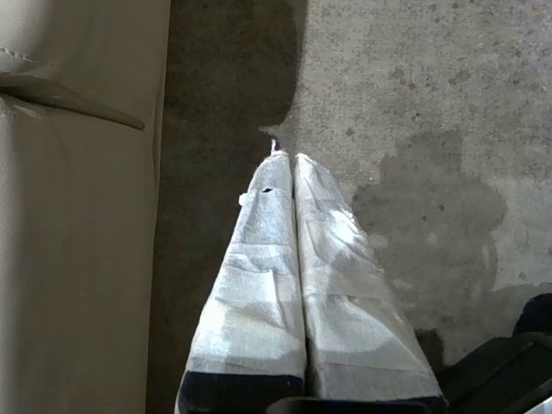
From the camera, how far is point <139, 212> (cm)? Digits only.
34.7
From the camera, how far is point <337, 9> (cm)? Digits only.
56.2
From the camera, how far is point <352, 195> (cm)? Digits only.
58.2
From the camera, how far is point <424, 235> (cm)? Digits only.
58.7
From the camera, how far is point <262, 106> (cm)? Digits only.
56.8
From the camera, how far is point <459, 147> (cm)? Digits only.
57.9
